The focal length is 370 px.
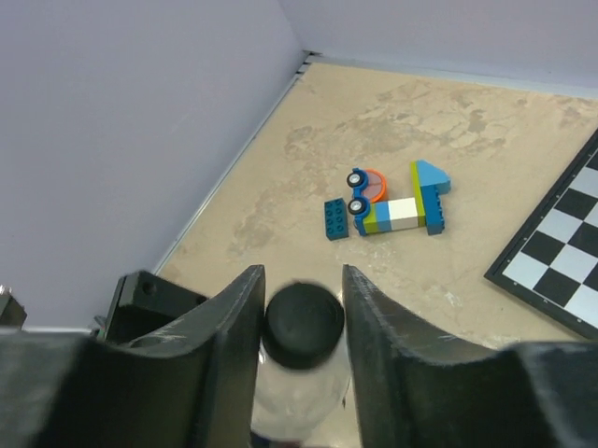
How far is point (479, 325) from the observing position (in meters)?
0.445

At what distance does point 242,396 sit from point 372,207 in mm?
449

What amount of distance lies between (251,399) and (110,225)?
64.6cm

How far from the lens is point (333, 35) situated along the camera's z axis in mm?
765

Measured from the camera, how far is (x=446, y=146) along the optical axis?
22.83 inches

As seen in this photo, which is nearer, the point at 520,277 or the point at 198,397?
the point at 198,397

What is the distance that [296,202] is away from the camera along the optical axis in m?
0.649

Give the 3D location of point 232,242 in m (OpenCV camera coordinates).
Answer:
(-0.135, 0.023, 0.668)

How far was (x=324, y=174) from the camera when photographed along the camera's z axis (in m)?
0.654

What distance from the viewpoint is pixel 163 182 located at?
0.715 metres

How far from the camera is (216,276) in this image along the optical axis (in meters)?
0.647

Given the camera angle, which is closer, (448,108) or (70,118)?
(70,118)

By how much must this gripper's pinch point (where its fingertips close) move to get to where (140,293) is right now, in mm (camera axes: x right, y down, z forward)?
(-89, 17, 49)

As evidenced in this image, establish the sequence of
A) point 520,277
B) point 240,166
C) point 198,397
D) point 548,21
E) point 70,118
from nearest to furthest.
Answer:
1. point 198,397
2. point 520,277
3. point 548,21
4. point 70,118
5. point 240,166

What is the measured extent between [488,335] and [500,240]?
127mm

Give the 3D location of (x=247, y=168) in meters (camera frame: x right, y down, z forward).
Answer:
(-0.120, -0.124, 0.743)

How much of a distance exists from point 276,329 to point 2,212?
23.50 inches

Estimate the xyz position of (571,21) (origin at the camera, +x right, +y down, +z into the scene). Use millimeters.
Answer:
(356, -279, 489)

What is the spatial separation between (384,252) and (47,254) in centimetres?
54.6

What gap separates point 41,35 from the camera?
49.8 cm

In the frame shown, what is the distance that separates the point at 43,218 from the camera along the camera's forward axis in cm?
57.7

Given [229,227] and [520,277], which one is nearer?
[520,277]

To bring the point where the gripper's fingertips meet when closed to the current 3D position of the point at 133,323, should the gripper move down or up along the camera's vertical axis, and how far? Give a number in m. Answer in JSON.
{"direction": "down", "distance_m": 0.034}

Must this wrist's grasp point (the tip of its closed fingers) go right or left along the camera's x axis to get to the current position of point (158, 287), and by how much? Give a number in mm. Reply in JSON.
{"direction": "left", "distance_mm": 83}

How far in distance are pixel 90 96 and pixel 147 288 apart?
0.502 m

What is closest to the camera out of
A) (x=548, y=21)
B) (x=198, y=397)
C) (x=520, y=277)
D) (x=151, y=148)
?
(x=198, y=397)

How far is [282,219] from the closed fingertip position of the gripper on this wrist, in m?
0.498
